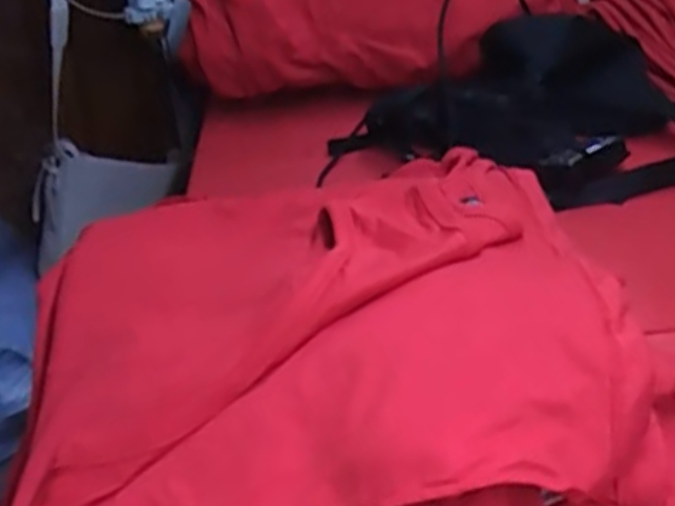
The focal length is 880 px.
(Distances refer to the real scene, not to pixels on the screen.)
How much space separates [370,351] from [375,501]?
0.092 metres

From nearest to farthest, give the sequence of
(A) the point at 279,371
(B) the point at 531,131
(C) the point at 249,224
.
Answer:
(A) the point at 279,371 < (C) the point at 249,224 < (B) the point at 531,131

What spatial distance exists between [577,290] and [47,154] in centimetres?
96.6

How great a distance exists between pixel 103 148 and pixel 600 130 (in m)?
0.765

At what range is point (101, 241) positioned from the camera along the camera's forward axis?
67.8cm

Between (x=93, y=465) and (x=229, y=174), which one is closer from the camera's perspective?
(x=93, y=465)

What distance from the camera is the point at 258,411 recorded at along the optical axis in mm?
474

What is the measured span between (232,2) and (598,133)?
0.474 meters

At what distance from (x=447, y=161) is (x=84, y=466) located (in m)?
0.404

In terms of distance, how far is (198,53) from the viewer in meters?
1.105

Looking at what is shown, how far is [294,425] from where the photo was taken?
457 millimetres

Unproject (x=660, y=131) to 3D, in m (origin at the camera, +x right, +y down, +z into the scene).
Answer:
(0.364, -0.136, 0.980)

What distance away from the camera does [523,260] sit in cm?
55.9

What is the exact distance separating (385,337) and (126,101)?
3.018 feet

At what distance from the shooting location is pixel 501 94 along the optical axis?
93.4 cm

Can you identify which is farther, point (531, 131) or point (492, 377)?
point (531, 131)

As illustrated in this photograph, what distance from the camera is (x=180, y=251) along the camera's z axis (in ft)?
2.122

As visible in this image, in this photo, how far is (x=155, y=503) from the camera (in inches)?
17.96

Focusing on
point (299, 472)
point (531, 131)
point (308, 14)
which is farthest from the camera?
point (308, 14)

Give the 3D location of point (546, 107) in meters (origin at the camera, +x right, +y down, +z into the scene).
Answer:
(0.224, -0.156, 0.938)

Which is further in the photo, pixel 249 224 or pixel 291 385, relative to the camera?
pixel 249 224

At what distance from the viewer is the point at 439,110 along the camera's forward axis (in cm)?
92.5

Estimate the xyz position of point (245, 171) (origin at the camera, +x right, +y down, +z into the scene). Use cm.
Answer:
(-10.5, -9.3, 100.8)
